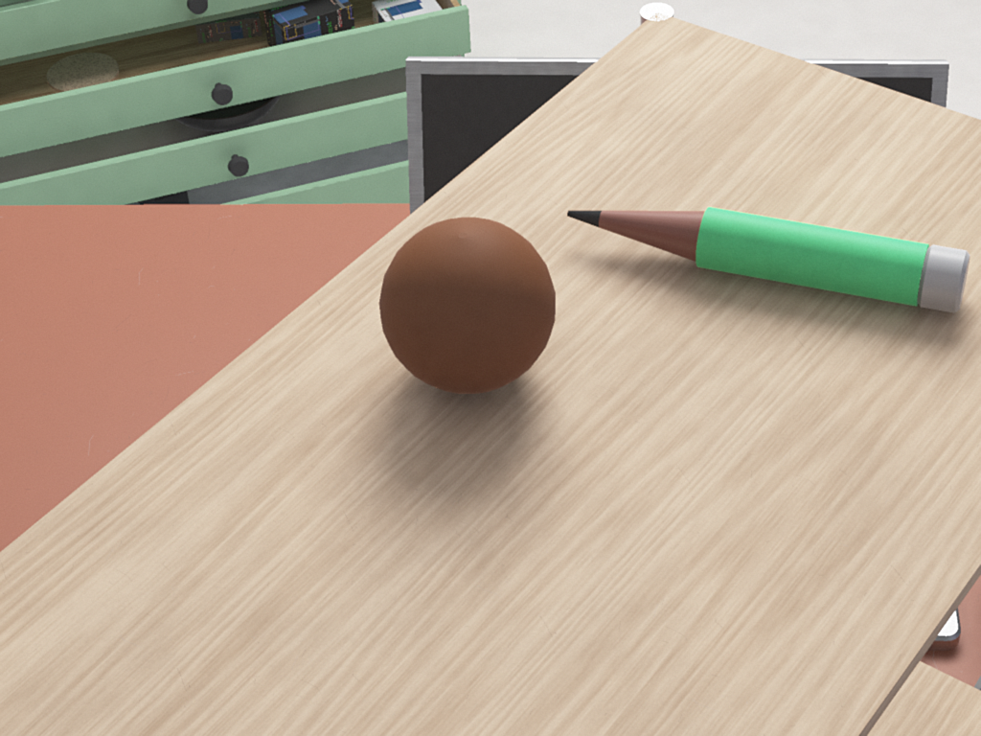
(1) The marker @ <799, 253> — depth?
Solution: around 474 millimetres
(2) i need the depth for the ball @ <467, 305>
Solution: around 430 millimetres
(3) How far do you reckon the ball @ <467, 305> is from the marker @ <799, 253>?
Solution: around 96 millimetres
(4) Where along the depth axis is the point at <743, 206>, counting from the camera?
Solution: around 511 millimetres
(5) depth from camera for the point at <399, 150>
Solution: around 2605 millimetres
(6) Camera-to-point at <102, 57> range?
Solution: around 2499 millimetres
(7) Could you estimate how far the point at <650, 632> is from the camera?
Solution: around 400 millimetres
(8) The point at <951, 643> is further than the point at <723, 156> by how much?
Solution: around 467 millimetres
